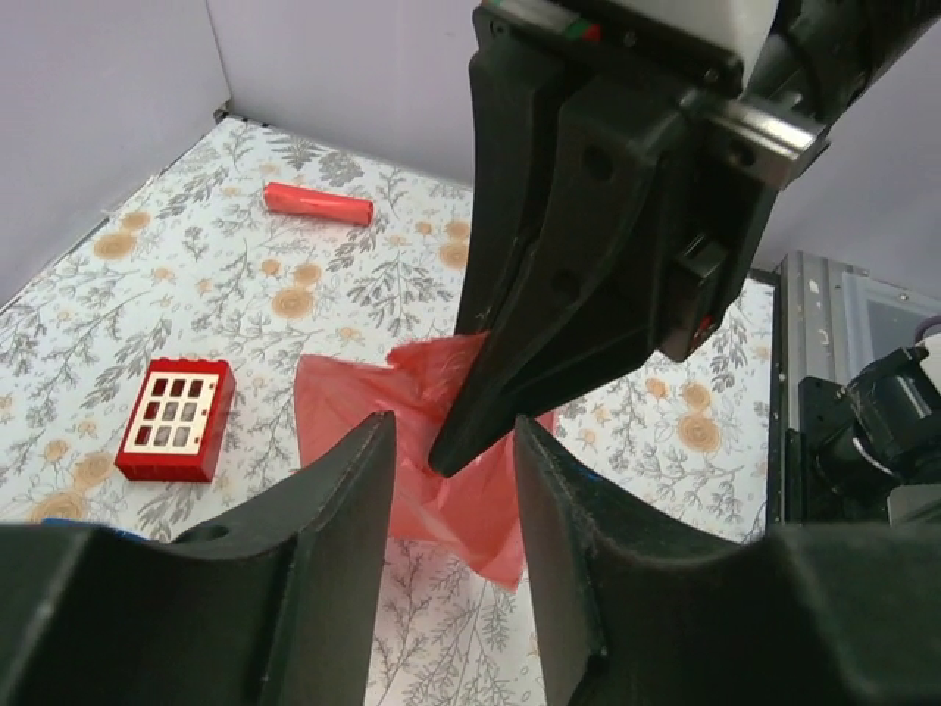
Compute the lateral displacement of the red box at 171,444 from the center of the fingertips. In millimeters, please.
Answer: 218 millimeters left or so.
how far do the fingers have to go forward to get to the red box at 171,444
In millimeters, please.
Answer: 144 millimeters from the fingertips.
